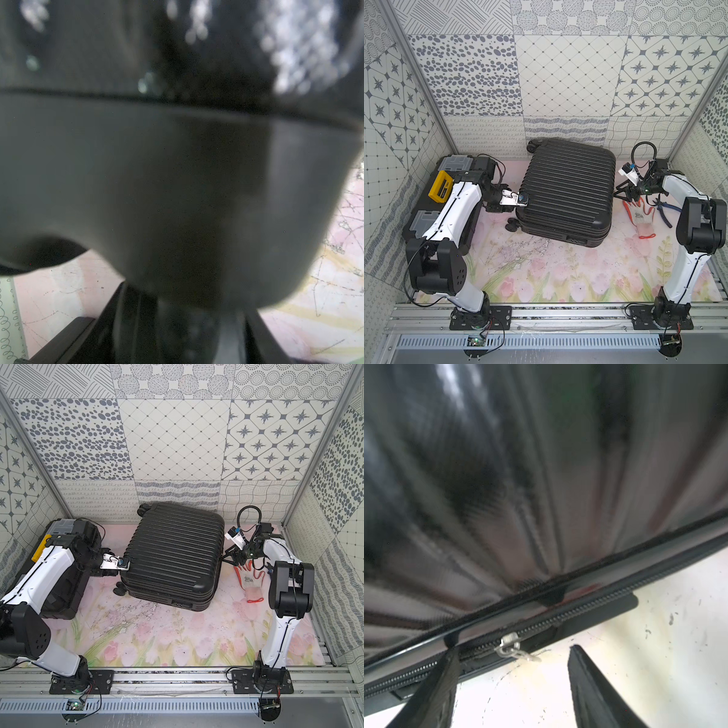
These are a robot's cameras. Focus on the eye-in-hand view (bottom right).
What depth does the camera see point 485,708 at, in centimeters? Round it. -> approx. 18 centimeters
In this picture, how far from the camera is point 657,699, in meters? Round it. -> approx. 0.17 meters
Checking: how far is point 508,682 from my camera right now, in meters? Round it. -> approx. 0.19 meters
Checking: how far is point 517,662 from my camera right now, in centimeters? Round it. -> approx. 19 centimeters
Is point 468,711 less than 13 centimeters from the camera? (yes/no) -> no
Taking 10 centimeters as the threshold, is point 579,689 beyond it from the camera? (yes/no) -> no
